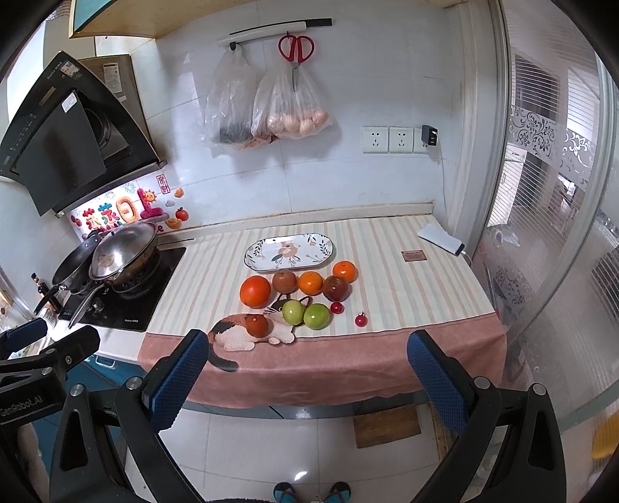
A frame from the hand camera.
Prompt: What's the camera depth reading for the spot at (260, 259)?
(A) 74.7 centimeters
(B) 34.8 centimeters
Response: A

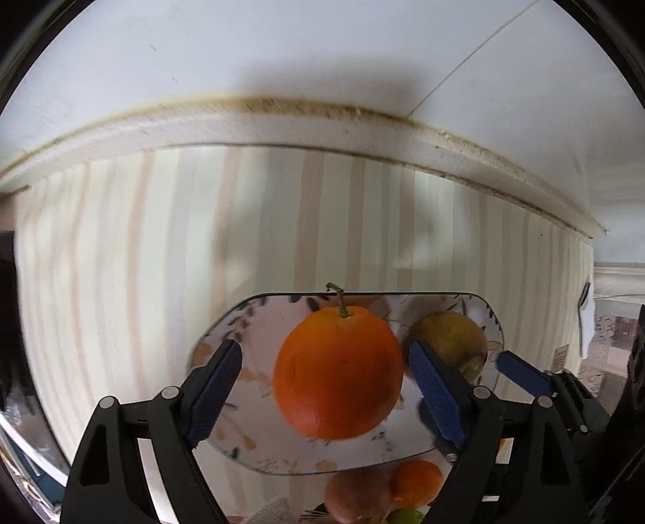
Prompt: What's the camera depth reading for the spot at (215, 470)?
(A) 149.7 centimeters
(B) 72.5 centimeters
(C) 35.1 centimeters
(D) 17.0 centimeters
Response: D

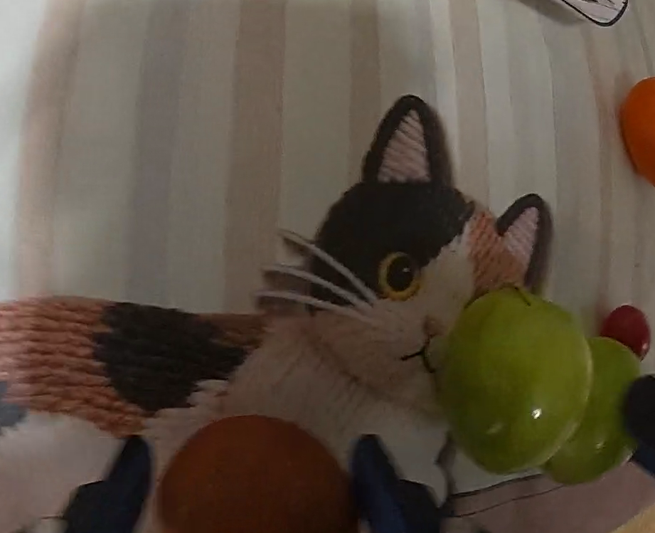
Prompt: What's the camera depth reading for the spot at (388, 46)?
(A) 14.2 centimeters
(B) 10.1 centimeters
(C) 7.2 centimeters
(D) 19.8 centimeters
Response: A

